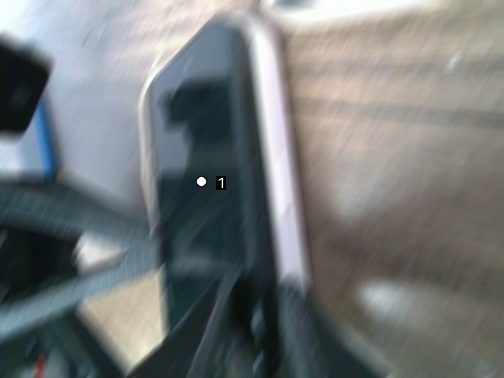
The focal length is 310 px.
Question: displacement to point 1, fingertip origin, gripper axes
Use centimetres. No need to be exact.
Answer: 2 cm to the left / 3 cm up / 3 cm forward

